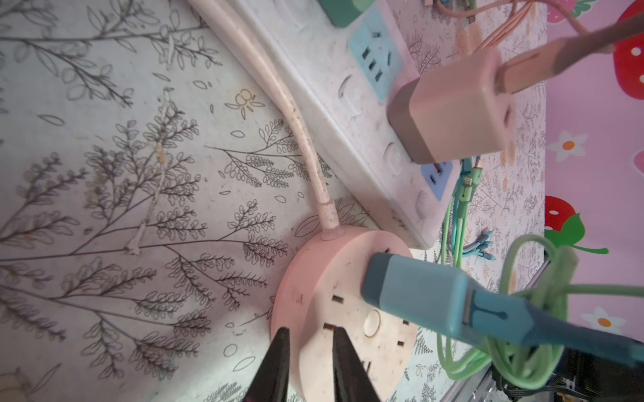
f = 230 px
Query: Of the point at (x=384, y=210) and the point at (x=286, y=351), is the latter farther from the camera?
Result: No
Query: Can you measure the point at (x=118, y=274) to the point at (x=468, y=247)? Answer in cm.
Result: Roughly 32.2 cm.
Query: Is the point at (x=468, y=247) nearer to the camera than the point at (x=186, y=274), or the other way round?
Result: the point at (x=186, y=274)
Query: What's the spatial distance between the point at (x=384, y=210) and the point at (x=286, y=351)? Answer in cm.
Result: Roughly 9.8 cm in a straight line.
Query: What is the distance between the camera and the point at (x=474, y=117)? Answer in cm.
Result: The point at (x=474, y=117) sits about 10.0 cm away.
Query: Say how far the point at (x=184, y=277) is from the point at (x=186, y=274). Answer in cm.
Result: roughly 0.1 cm
